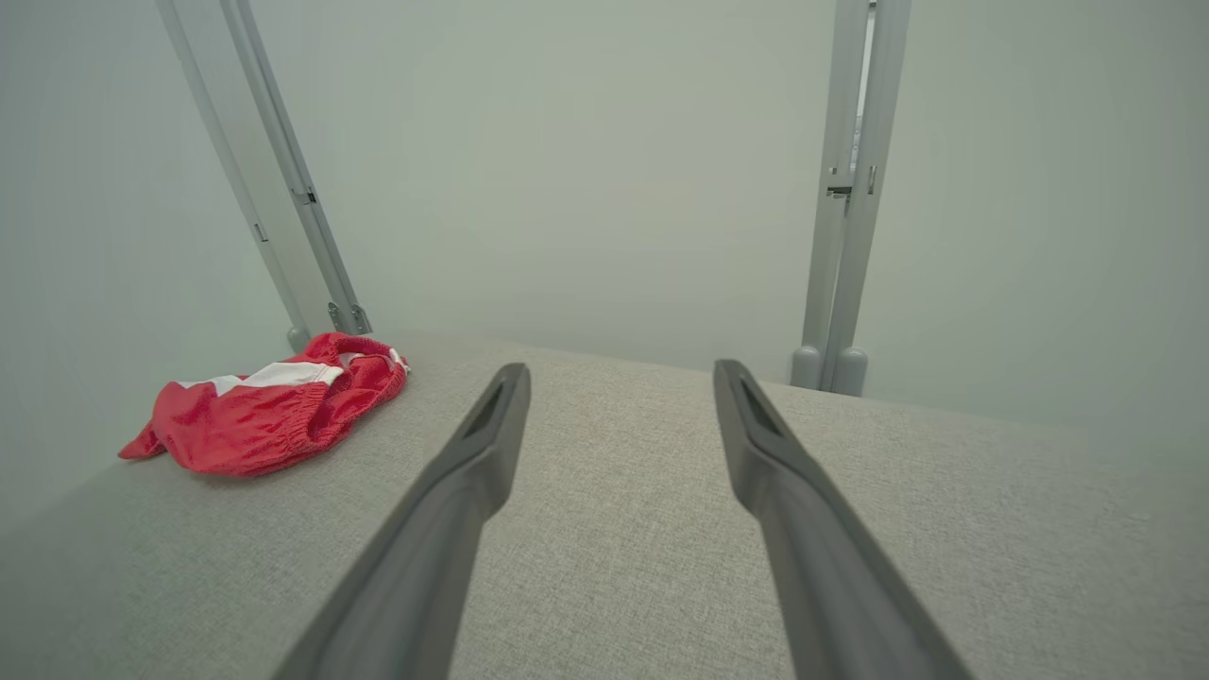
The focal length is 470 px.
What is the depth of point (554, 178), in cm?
70.6
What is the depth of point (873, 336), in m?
0.629
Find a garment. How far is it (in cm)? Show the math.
Pixel: (246, 426)
Edge pixels: (124, 458), (408, 367)
Size in pixels = sqrt((408 - 124)^2 + (458 - 367)^2) = 298 px
True size: about 26.8 cm
Distance = focal length * true size / size in pixels = 470 * 26.8 / 298 = 42.3 cm
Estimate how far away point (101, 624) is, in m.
0.270
